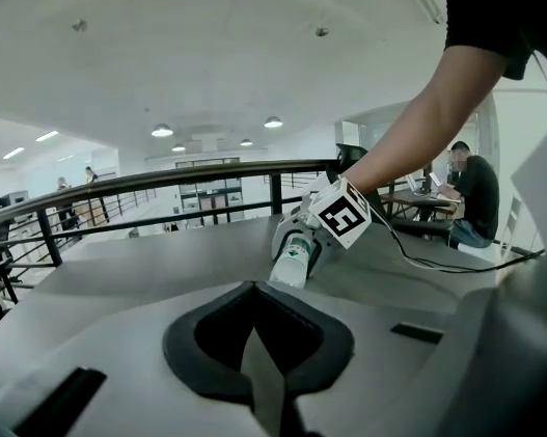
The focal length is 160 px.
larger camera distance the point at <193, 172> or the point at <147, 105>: point at <147, 105>
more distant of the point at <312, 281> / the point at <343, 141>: point at <343, 141>
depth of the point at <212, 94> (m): 3.5
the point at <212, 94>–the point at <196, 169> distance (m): 4.5
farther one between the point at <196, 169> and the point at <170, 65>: point at <170, 65>
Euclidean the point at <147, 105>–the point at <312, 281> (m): 5.4
